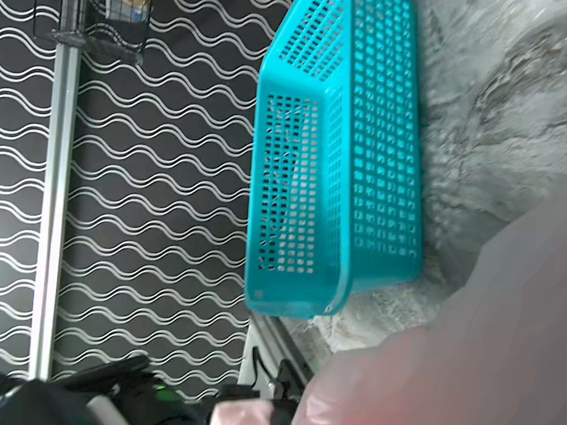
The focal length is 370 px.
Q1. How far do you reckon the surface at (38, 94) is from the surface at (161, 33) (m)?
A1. 0.207 m

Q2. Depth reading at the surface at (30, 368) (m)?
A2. 0.611 m

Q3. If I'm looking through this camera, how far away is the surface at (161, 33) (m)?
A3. 0.609 m

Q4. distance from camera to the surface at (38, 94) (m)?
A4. 0.553 m

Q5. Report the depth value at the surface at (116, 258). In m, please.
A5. 0.654 m

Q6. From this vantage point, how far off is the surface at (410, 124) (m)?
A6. 0.369 m

